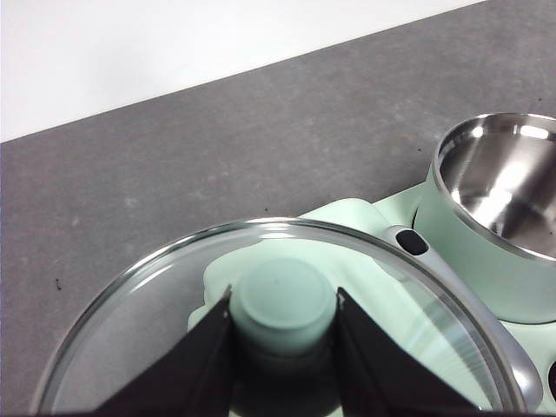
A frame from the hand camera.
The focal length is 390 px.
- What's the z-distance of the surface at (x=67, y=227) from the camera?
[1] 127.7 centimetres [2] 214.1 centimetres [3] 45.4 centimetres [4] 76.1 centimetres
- 3
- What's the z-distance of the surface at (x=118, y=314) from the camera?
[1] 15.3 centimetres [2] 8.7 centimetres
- 1
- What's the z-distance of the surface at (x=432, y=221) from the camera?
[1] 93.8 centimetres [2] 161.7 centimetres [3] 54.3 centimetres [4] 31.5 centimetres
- 4
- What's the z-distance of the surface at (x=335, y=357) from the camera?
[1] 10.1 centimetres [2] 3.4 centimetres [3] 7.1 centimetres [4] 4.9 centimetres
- 1
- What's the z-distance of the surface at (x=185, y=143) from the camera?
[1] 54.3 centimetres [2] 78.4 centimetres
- 1
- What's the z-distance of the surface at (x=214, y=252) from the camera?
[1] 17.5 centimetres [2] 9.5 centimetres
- 1
